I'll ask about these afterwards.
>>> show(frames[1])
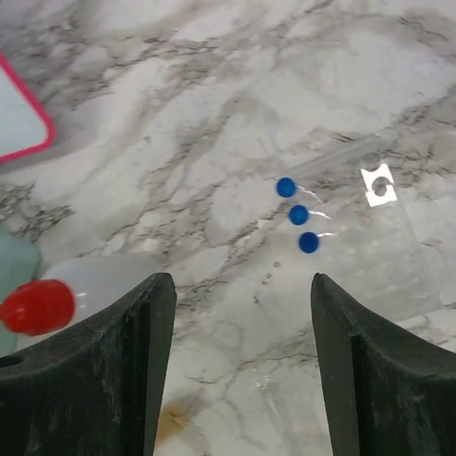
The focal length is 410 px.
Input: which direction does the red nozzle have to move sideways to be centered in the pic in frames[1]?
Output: right
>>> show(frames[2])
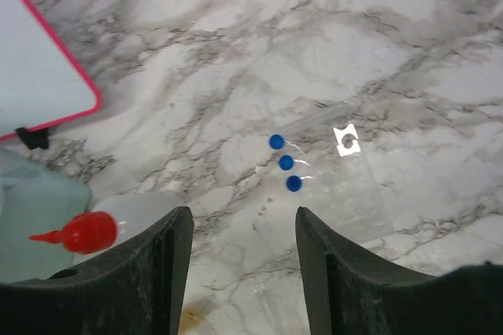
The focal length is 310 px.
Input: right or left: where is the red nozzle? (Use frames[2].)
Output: left
